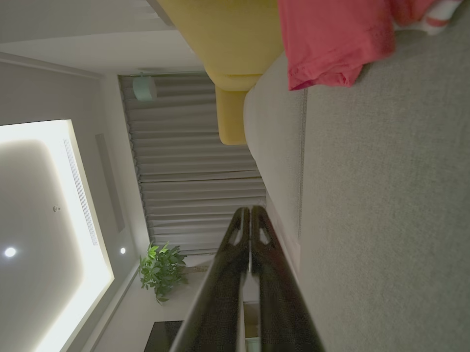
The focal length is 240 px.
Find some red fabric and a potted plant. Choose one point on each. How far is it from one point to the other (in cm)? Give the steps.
Red fabric: at (338, 31), depth ≈ 16.2 cm
Potted plant: at (161, 265), depth ≈ 337.2 cm
Gap across the image ≈ 168.1 cm
Depth gap = 337.2 − 16.2 = 321.0 cm
Distance = √(gap across the image² + depth gap²) = √(168.1² + 321.0²) = 362.4 cm
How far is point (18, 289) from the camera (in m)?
2.182
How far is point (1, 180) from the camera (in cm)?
206.0
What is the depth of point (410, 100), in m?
0.147
